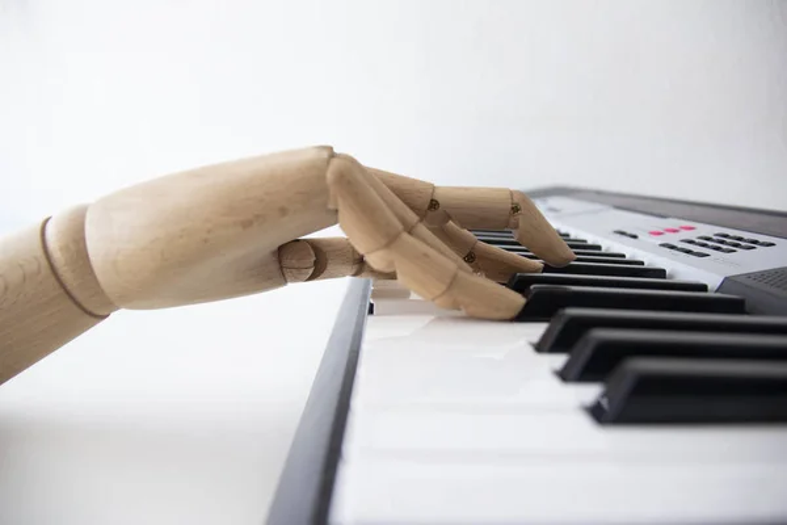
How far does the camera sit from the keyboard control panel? 36.1 centimetres
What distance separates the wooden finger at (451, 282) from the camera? 22.4 centimetres
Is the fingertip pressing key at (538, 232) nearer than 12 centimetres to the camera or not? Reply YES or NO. NO
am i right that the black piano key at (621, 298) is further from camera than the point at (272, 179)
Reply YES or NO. YES
